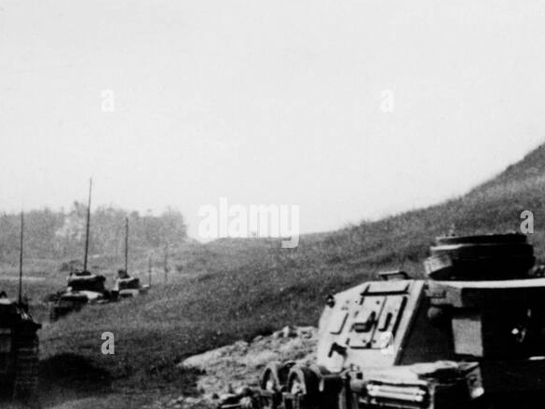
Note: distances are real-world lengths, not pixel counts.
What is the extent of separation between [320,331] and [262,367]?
8978 mm

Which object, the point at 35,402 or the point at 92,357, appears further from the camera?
the point at 92,357

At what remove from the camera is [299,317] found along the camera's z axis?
2107cm

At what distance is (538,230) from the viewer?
22.7 meters

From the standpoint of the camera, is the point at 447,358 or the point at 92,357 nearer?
the point at 447,358

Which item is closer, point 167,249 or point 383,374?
point 383,374

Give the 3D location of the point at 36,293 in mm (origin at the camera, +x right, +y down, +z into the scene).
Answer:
(-6858, 2600, 31605)

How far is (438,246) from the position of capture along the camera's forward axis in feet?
29.4

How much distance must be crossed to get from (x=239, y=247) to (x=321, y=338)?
18.2 meters

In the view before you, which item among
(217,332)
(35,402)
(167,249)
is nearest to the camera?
(35,402)

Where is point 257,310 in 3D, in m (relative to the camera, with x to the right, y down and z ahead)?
(-0.30, 2.15, 22.02)

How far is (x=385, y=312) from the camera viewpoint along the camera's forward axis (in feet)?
30.1

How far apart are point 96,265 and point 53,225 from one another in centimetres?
629

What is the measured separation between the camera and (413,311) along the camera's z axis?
346 inches

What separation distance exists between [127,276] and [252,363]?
13.4 m

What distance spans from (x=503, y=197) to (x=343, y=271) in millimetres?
5547

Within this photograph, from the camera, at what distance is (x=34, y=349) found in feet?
60.5

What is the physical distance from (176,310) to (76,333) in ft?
8.75

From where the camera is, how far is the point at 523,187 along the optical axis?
89.4 feet

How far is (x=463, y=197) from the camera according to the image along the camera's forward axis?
97.9ft

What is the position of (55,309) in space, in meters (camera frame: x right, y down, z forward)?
(-5.80, 2.81, 29.00)

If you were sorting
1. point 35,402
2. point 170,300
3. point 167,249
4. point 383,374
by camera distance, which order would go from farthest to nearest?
1. point 167,249
2. point 170,300
3. point 35,402
4. point 383,374

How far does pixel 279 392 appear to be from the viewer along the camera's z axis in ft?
30.9
